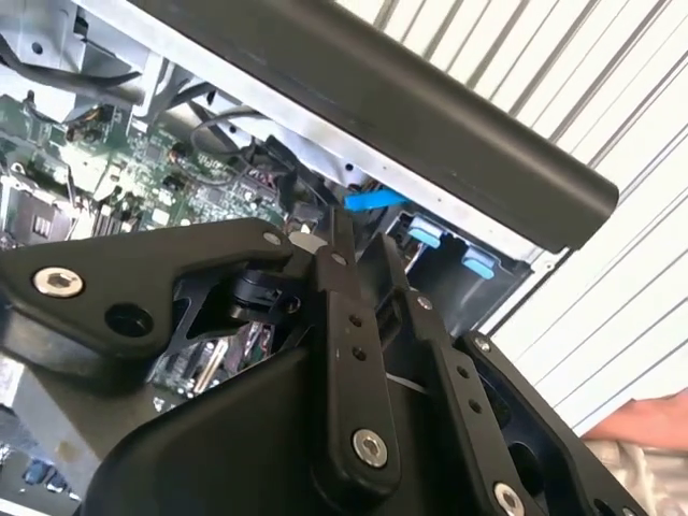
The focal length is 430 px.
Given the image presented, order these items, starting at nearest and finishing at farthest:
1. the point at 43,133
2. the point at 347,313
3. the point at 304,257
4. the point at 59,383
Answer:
the point at 59,383 → the point at 347,313 → the point at 304,257 → the point at 43,133

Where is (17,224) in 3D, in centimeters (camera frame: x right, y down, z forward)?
(-30.4, -3.0, 39.4)

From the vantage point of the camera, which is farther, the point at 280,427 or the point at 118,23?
the point at 118,23

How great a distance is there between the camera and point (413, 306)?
0.392 ft

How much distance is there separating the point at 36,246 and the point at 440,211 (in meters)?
0.153

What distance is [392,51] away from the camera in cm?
16.7

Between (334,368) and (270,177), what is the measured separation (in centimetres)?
28.4

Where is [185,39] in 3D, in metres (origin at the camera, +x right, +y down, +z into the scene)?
(-0.062, -0.085, 0.166)

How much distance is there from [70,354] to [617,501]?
101mm

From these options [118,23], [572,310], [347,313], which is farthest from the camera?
[572,310]

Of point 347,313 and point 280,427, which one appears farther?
point 347,313

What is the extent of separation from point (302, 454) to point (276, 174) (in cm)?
28.9

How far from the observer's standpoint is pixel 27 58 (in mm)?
240

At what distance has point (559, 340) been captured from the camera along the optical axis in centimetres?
41.6

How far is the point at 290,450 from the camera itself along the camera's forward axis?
6.7cm

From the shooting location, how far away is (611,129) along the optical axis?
31.8 cm

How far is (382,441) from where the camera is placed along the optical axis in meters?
0.067

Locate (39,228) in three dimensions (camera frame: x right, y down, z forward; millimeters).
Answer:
(-284, -26, 395)

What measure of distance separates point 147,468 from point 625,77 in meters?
0.369

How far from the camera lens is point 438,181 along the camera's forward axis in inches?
7.18

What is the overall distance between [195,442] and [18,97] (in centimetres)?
28.9

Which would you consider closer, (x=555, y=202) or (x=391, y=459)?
(x=391, y=459)

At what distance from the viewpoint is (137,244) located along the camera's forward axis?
8.4 centimetres
